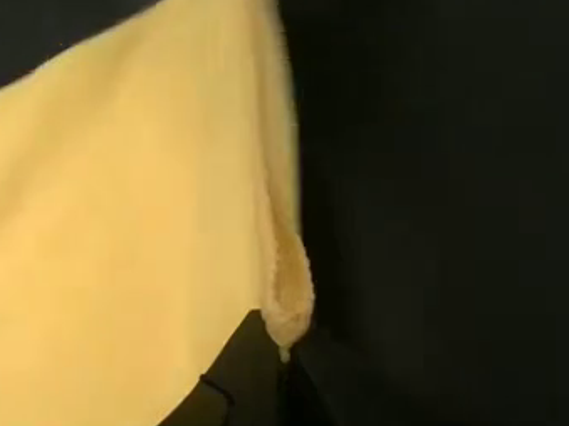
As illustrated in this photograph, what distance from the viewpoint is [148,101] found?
217 millimetres

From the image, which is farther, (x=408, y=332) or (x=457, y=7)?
(x=457, y=7)

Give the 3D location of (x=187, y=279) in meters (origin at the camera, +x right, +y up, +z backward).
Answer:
(-0.034, -0.023, -0.188)

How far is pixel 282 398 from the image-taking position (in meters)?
0.082

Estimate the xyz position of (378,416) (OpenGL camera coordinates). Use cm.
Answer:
(1.1, -2.4, -6.5)

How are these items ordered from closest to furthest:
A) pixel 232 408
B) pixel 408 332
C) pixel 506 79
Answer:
pixel 232 408, pixel 408 332, pixel 506 79

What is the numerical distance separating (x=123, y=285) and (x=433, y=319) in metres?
0.110

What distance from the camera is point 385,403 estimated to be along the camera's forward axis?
0.225 ft

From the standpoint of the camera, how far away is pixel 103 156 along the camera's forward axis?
21.8 cm

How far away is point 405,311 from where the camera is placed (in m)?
0.183

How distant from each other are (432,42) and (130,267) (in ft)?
0.481

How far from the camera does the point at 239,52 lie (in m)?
0.203

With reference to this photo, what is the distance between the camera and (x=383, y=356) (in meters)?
0.179

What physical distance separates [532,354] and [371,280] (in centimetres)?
5.3

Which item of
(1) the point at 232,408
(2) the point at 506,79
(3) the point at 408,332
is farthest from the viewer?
(2) the point at 506,79

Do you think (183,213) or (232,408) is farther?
(183,213)

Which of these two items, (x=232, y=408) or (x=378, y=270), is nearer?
(x=232, y=408)

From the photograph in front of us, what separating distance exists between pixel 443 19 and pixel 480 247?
97 millimetres

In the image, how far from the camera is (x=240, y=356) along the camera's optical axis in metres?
0.082

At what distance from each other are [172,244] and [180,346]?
0.122 feet

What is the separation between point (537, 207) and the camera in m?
0.191

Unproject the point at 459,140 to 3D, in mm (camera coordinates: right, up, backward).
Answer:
(62, 26, -205)
